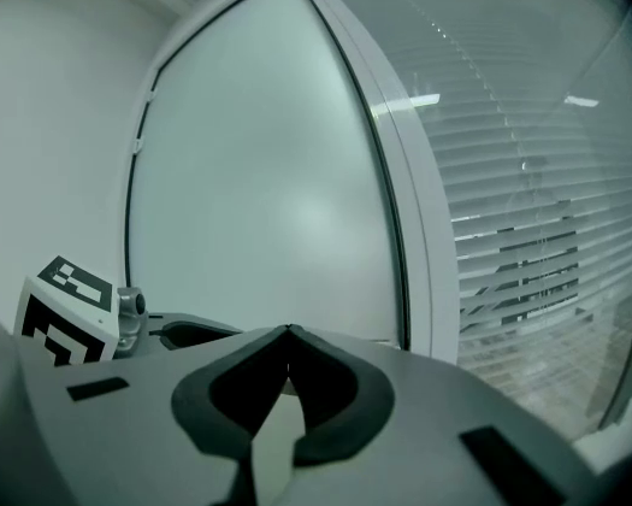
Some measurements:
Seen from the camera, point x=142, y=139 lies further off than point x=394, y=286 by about 26 cm.
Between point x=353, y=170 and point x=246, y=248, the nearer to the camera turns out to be point x=353, y=170.
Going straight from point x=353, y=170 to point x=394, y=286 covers 17 cm.
